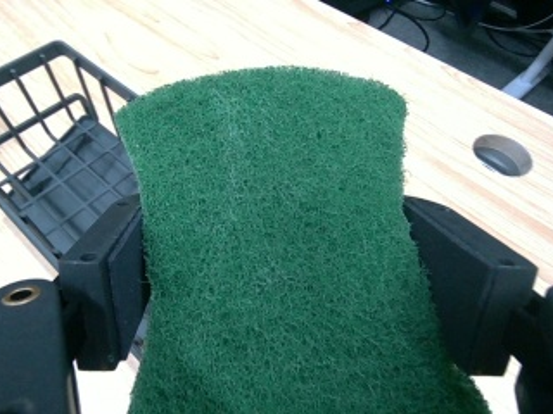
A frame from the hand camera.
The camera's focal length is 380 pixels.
What's the 3D distance point 419,35 to the basket near 44,164? Answer in a sentence. -> The real-world distance between point 419,35 and the basket near 44,164 is approximately 64.2 inches.
camera to the basket near 44,164 distance pls
Answer in a sentence. -> The depth at the basket near 44,164 is 9.3 inches.
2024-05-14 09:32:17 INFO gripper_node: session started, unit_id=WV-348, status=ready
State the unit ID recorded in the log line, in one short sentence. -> The unit ID is WV-348.
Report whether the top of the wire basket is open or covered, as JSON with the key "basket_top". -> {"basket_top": "open"}
Guess how far point 303,332 is from the lens. Answer in a sentence. -> The distance between the lens and point 303,332 is 2.9 inches.
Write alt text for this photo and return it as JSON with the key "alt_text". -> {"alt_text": "A green scouring pad held between two black gripper fingers above a light wood-grain desk, with a dark wire basket on the left."}
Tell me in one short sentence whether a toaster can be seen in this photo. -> No, there is no toaster in this photo.
